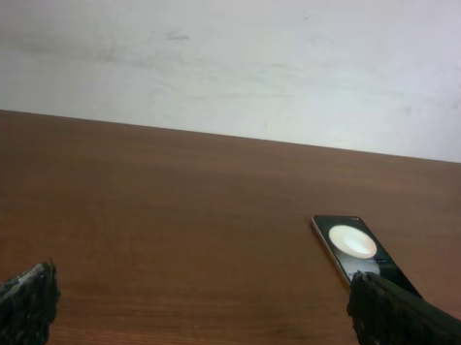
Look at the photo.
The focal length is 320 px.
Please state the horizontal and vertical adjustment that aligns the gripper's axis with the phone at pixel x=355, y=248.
Move the gripper 6.9 in to the right and 6.8 in down.
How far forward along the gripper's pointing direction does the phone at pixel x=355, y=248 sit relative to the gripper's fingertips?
9.0 in ahead.
